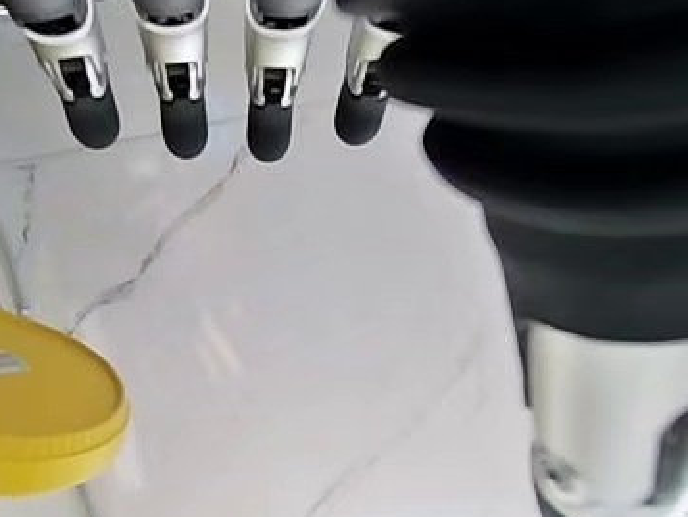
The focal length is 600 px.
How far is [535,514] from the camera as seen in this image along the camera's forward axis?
3.372 feet

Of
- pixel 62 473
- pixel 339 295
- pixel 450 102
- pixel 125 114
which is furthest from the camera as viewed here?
pixel 339 295

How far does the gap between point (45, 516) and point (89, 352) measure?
22.7cm

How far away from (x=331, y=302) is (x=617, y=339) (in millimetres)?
700

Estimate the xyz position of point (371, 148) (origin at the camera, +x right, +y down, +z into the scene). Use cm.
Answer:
(2.8, -13.0, 72.8)

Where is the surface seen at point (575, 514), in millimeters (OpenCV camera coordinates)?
(33, 37, 89)

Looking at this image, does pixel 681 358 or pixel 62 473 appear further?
pixel 62 473

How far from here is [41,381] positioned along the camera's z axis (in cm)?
34.3

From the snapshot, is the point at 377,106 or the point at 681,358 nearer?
the point at 681,358

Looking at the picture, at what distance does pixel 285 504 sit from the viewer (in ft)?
2.72

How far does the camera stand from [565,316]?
7.0cm

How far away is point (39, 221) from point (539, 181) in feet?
2.10

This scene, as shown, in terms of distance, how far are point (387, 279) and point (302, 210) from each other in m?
0.15

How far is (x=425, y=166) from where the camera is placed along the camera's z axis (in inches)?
30.00

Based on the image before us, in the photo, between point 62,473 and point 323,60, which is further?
point 323,60

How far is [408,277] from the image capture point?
798 mm

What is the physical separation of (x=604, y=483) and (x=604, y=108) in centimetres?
5.2

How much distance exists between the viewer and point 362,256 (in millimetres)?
764

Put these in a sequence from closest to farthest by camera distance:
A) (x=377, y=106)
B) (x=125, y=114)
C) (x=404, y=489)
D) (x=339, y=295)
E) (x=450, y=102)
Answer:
(x=450, y=102), (x=377, y=106), (x=125, y=114), (x=339, y=295), (x=404, y=489)

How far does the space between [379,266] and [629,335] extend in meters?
0.71

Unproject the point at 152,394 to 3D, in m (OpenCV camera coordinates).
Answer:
(-0.238, 0.167, 0.704)

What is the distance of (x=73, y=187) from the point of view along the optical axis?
0.61 m

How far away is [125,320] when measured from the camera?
66.6 cm
